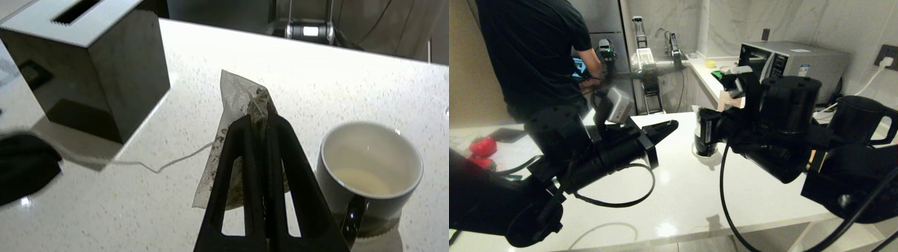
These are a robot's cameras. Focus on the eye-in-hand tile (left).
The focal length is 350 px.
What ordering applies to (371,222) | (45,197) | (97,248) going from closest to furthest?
(371,222), (97,248), (45,197)

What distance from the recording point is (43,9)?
0.422 metres

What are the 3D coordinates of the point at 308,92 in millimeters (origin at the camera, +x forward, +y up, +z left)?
(518, 48, -125)

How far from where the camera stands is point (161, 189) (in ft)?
1.374

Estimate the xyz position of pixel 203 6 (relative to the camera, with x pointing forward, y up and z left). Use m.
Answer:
(1.804, 0.610, 0.114)

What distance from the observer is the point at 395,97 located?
497 mm

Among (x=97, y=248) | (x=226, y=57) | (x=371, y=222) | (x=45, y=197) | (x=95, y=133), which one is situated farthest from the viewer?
(x=226, y=57)

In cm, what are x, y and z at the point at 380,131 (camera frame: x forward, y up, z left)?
(33.4, -0.5, -15.1)

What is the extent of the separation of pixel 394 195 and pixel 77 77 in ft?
1.157

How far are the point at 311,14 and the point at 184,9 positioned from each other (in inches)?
26.32

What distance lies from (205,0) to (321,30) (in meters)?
0.740

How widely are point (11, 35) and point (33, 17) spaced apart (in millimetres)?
32

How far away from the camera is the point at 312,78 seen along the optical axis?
0.541 meters

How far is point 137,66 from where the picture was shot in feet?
1.469

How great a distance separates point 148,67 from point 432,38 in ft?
3.725

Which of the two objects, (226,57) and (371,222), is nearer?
(371,222)

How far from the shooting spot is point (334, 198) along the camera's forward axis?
317 millimetres

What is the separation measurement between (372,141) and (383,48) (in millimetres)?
1520

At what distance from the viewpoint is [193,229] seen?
38.0 centimetres

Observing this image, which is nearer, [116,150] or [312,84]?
[116,150]

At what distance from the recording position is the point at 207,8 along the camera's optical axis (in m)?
1.802

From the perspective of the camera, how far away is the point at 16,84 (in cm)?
57.8

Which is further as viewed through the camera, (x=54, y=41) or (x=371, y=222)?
(x=54, y=41)
